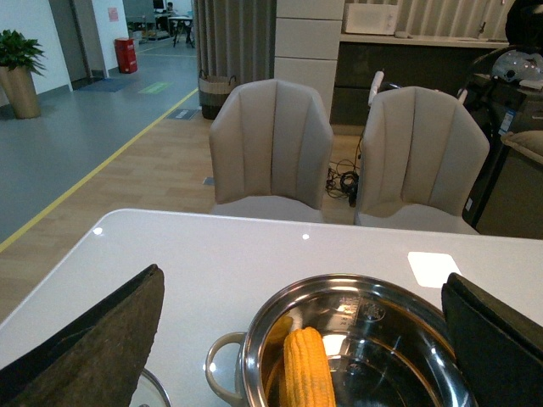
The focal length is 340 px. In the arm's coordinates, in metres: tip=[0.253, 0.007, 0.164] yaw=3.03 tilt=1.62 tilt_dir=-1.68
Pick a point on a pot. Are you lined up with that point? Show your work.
Pot: pixel (356, 292)
Spot straight below the gripper: below the image
Gap right in the image ≈ 0.103 m
Gap up in the image ≈ 0.234 m
Image right, in the arm's axes = (cos(yaw), sin(yaw)) = (cos(3.03), sin(3.03)) = (-0.994, 0.111)
Image up, in the arm's axes = (-sin(yaw), cos(yaw)) = (-0.111, -0.994)
Move = gap right × image right + gap up × image up = 0.103 × (-0.994, 0.111) + 0.234 × (-0.111, -0.994) = (-0.128, -0.221) m
Goal = tip + move = (0.253, 0.007) + (-0.128, -0.221) = (0.125, -0.214) m
Length of the move = √((-0.128)² + (-0.221)²) = 0.255 m
Lined up (within 0.02 m)? 0.255 ≥ 0.02, so no
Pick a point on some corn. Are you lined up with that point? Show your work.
Corn: pixel (306, 374)
Spot straight below the gripper: below the image
Gap right in the image ≈ 0.036 m
Gap up in the image ≈ 0.148 m
Image right, in the arm's axes = (cos(yaw), sin(yaw)) = (cos(3.03), sin(3.03)) = (-0.994, 0.111)
Image up, in the arm's axes = (-sin(yaw), cos(yaw)) = (-0.111, -0.994)
Move = gap right × image right + gap up × image up = 0.036 × (-0.994, 0.111) + 0.148 × (-0.111, -0.994) = (-0.052, -0.143) m
Goal = tip + move = (0.253, 0.007) + (-0.052, -0.143) = (0.201, -0.136) m
Length of the move = √((-0.052)² + (-0.143)²) = 0.152 m
Lined up (within 0.02 m)? 0.152 ≥ 0.02, so no
